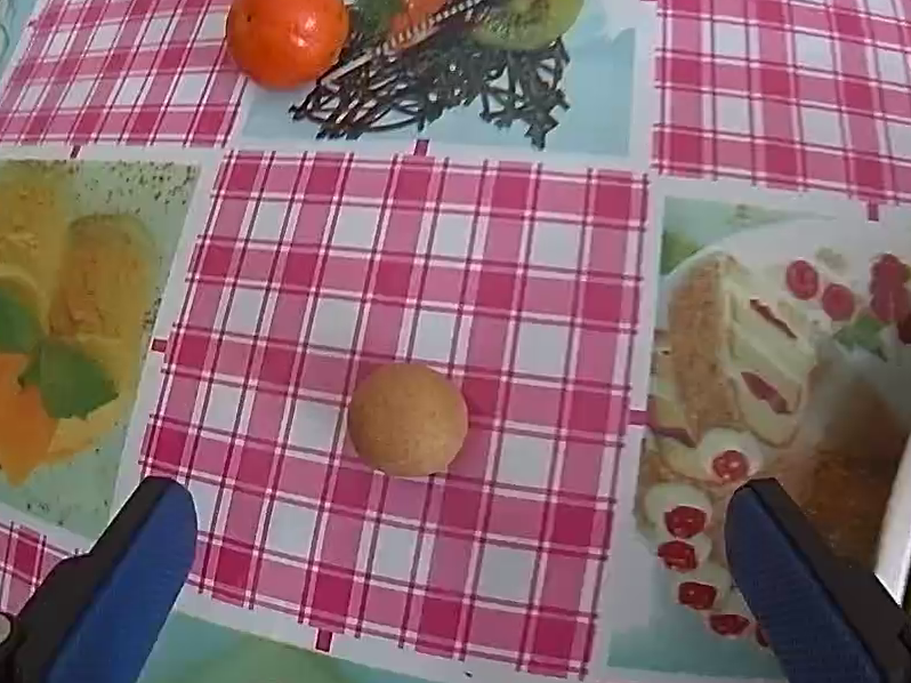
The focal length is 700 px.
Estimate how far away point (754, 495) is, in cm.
10.0
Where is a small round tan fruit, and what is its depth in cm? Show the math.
Location: (405, 423)
Endpoints: (347, 420), (468, 420)
Size in pixels = 468 - 347 = 121 px
True size ≈ 2.6 cm
Distance from the camera = focal length * true size / size in pixels = 700 * 2.6 / 121 = 15.0 cm
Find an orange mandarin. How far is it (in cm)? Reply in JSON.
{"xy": [285, 25], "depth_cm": 18.0}
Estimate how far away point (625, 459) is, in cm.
15.5
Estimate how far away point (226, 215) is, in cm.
19.5
